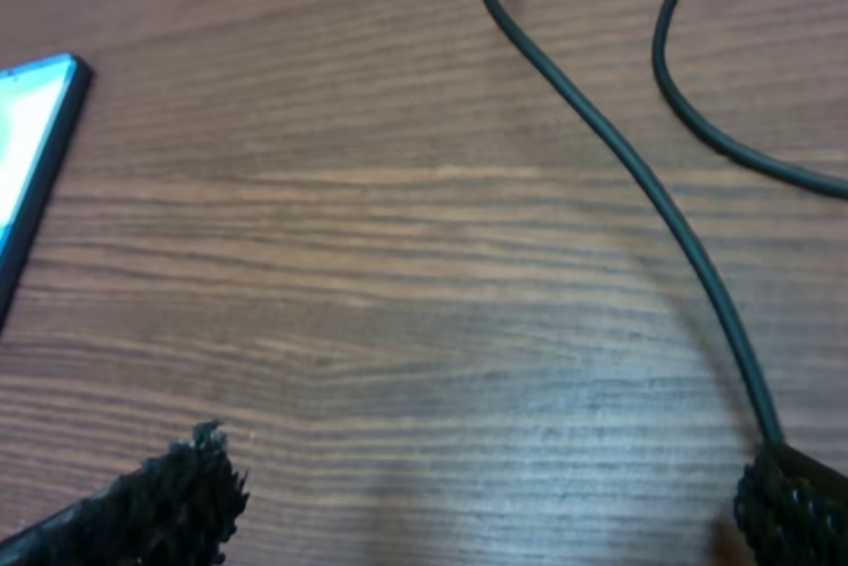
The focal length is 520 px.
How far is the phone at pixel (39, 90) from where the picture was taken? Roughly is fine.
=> about 25 cm
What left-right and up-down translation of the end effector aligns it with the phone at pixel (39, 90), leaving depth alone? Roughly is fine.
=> 22 cm left, 5 cm up
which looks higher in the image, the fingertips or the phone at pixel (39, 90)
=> the phone at pixel (39, 90)
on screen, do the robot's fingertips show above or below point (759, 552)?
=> above
